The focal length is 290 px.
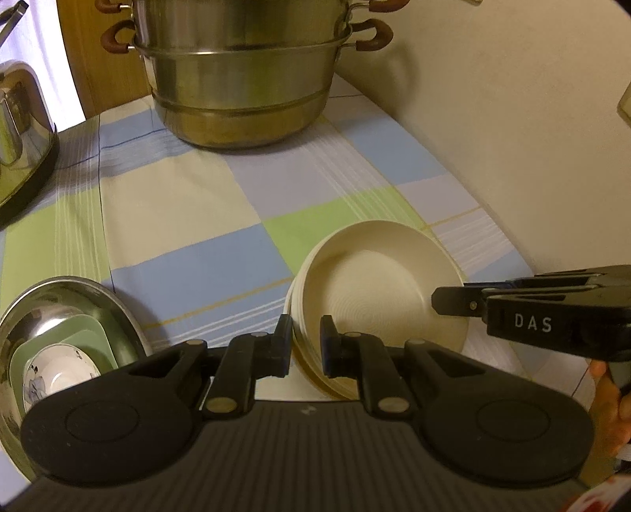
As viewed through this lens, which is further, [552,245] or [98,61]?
[98,61]

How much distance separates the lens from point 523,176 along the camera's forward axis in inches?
11.62

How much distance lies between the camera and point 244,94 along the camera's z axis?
10.82 inches

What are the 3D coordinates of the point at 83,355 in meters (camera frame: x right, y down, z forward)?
(-0.190, 0.090, 0.183)

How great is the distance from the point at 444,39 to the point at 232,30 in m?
0.295

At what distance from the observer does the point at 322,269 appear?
19.3cm

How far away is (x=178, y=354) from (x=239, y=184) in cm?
26.8

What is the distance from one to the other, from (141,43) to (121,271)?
0.254 meters

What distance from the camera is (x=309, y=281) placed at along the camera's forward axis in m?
0.185

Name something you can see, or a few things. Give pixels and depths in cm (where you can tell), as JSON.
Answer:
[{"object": "large steel steamer pot", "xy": [245, 79], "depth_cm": 26.1}, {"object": "checked tablecloth", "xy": [197, 221], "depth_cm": 29.2}, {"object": "patterned white bowl", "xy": [59, 374]}, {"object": "steel bowl", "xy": [59, 303], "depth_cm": 19.9}, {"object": "cream wall", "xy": [513, 118], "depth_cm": 27.5}, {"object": "green dish", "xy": [87, 339], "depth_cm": 20.2}]

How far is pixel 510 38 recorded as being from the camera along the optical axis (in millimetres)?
219

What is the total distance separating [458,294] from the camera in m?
0.160

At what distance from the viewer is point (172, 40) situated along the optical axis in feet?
0.707

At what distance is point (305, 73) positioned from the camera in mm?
285

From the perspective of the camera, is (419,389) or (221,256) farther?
(221,256)

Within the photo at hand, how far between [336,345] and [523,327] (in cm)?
8.2

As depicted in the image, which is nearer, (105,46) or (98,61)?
(105,46)

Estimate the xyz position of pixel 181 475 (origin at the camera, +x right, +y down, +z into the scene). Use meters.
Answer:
(-0.022, 0.040, 0.037)
